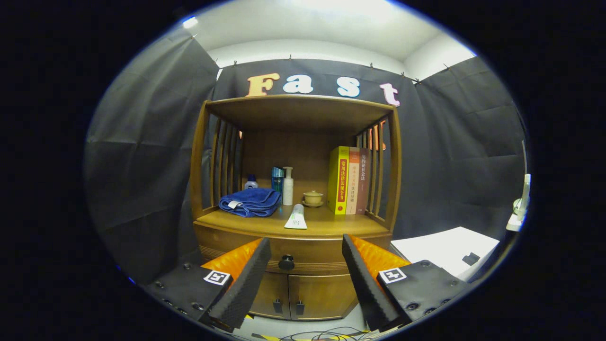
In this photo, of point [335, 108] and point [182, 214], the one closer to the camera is point [335, 108].
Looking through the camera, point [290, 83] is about 89 cm away.
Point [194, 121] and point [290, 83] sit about 74 cm from each other.
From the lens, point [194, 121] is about 78 cm away.
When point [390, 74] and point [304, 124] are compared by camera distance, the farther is point [390, 74].
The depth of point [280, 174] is 67 cm.
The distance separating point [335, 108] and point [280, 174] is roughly 40 cm.
